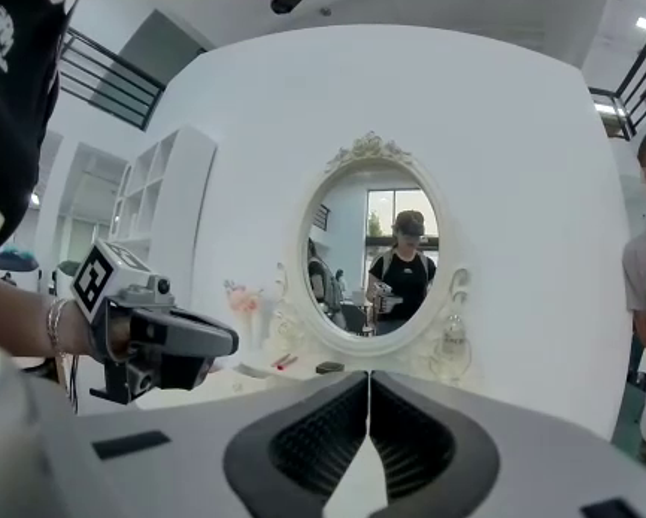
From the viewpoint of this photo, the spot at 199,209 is 50.1 inches away.
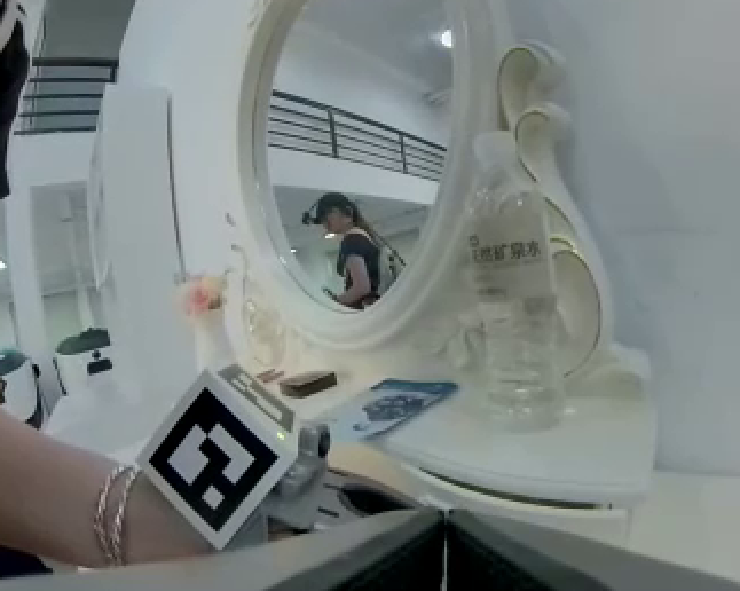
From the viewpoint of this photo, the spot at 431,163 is 15.5 inches away.
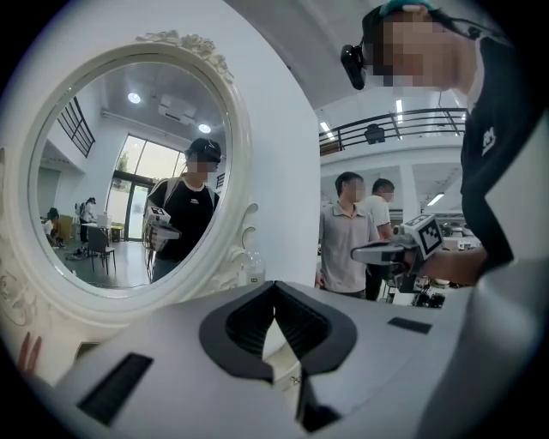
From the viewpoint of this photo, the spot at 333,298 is 2.9 inches away.
